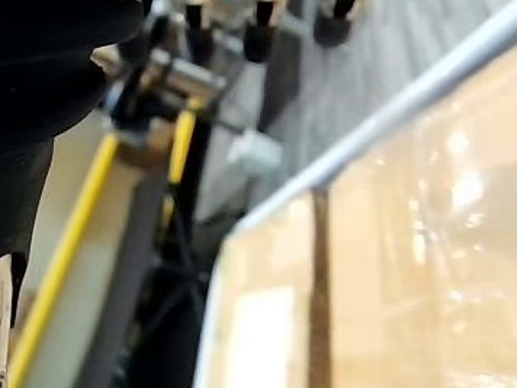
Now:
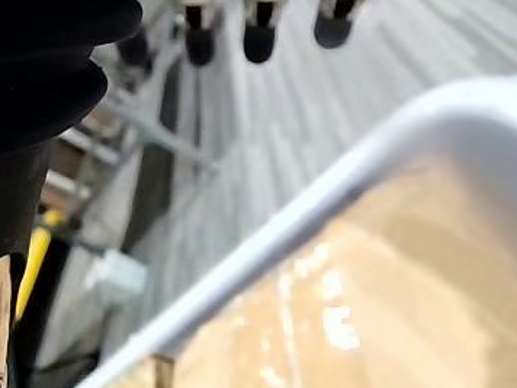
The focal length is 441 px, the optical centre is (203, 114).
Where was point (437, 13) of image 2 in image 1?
out of view
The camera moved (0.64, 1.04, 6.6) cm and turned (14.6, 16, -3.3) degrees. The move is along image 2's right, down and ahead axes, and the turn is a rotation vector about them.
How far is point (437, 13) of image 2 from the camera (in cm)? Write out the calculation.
Match in image 1: out of view, so can't triangulate
Depth ≈ 92.3 cm
